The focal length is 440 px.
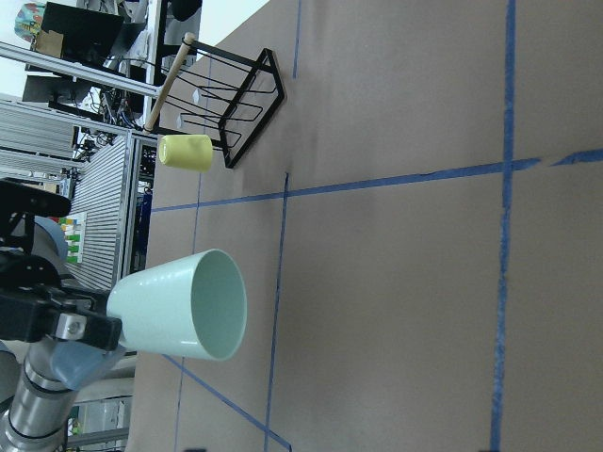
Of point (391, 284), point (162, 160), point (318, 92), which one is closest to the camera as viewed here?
point (391, 284)

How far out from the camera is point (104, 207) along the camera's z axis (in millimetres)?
2252

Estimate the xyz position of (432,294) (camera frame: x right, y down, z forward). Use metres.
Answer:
(0.144, 0.077, 0.483)

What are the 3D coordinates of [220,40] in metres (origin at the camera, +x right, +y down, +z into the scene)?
(-0.207, -0.462, 1.090)

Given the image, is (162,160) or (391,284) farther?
(162,160)

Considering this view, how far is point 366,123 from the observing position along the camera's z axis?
60.1 cm

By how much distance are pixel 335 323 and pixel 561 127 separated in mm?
369

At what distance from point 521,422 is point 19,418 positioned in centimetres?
47.2

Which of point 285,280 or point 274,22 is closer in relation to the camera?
point 285,280

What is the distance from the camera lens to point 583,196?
367 mm

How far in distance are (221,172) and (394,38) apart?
1.728ft

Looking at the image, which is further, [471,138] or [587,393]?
[471,138]

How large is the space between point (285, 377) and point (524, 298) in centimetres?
41.9

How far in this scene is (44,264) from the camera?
395 mm

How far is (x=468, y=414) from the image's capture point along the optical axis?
1.422 ft

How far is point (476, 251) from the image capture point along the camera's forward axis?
1.458 ft

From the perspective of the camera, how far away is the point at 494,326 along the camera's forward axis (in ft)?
1.382

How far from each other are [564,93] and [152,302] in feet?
1.281

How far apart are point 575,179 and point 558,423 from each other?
8.17 inches

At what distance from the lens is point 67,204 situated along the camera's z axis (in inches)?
16.54

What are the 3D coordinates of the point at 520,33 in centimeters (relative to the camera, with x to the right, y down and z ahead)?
(21.5, -18.9, 42.9)

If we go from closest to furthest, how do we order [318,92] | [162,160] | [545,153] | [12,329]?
1. [12,329]
2. [545,153]
3. [318,92]
4. [162,160]

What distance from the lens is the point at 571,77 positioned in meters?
0.384
